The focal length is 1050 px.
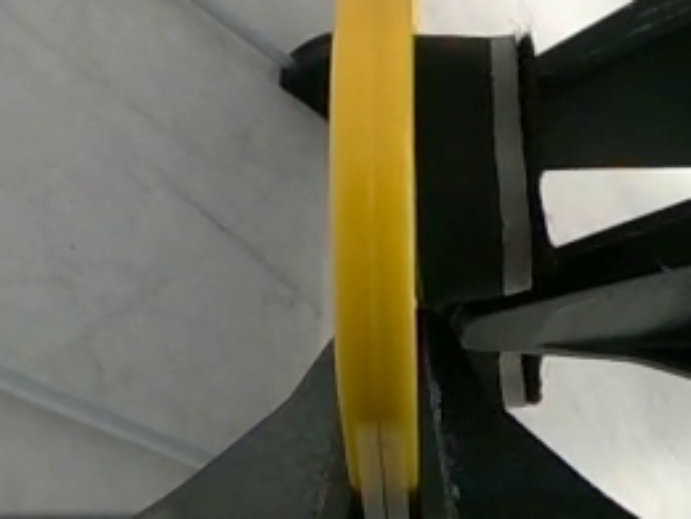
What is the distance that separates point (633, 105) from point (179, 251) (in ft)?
0.487

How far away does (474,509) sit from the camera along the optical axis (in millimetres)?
74

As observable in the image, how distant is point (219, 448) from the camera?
24.7 centimetres

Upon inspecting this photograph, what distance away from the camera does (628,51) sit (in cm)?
13.8

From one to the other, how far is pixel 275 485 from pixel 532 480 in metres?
0.021

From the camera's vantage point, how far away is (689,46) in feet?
0.447

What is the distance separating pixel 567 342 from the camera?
151mm

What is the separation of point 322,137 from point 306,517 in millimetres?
271

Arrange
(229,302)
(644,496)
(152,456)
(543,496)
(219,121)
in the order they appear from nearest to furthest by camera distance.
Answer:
(543,496), (152,456), (229,302), (219,121), (644,496)

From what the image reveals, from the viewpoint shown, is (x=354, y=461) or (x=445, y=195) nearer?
(x=354, y=461)

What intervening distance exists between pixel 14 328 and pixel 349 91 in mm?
160

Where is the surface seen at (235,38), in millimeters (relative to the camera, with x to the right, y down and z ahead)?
(-38, -71, 323)

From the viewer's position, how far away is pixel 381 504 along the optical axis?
9.1 centimetres

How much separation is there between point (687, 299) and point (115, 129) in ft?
0.565

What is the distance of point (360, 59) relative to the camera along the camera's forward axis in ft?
0.254

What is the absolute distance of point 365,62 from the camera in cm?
7.7

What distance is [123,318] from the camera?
0.240m

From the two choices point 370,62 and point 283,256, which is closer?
point 370,62

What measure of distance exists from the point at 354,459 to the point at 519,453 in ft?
0.047

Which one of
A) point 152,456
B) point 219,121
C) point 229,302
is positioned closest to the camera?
point 152,456

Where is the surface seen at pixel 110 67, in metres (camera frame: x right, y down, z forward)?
(-0.066, -0.052, 0.272)

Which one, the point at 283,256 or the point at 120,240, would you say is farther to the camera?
the point at 283,256

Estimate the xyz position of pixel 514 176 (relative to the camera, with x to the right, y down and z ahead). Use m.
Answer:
(0.024, -0.011, 0.140)
